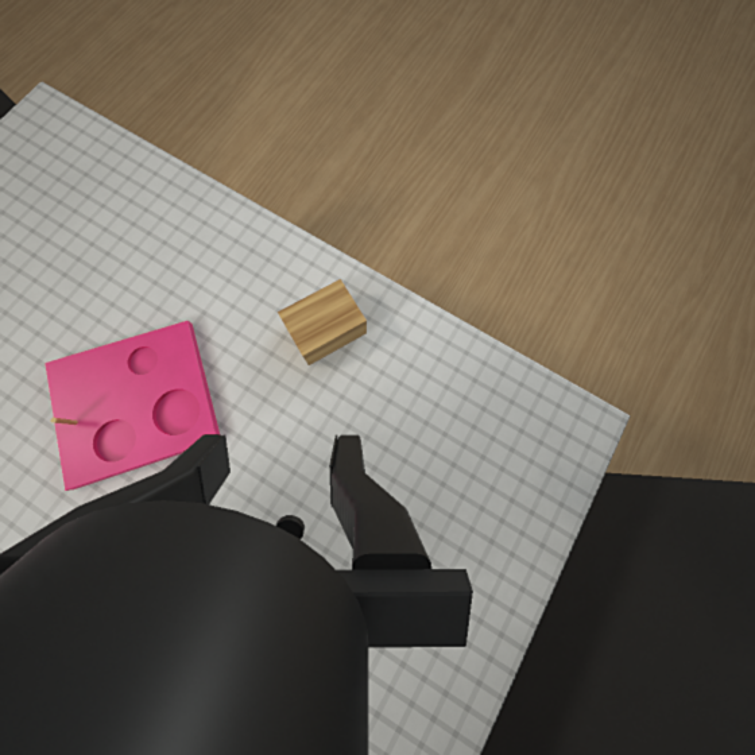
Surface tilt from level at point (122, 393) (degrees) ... 0
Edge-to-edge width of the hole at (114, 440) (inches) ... 1.4
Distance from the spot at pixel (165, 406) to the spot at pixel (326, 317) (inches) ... 6.3
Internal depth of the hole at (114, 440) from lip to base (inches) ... 0.2
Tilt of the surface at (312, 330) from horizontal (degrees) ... 0
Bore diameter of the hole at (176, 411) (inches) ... 1.5
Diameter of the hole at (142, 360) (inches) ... 1.0
